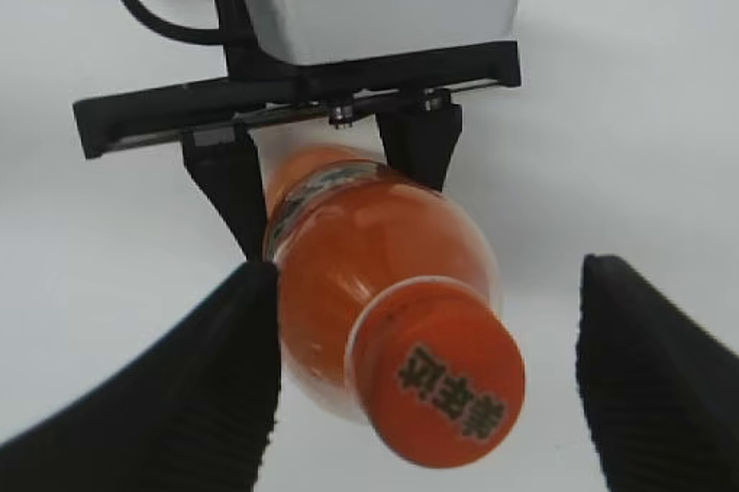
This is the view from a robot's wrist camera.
Operator: Tell me the gap between the fingertips and the small round orange plastic cap. Give it in metres. A rough figure will do.
Robot: 0.01 m
